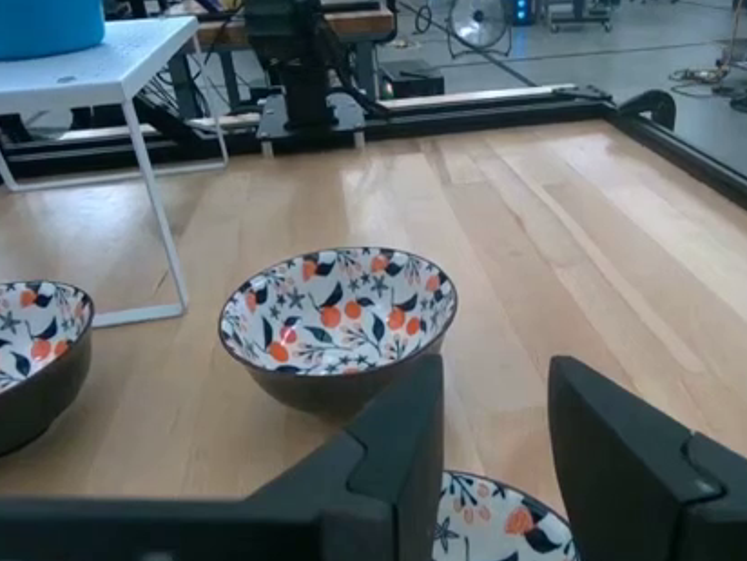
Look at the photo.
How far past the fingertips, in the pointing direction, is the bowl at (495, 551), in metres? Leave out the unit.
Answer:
0.058
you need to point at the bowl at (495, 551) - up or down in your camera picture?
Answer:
down
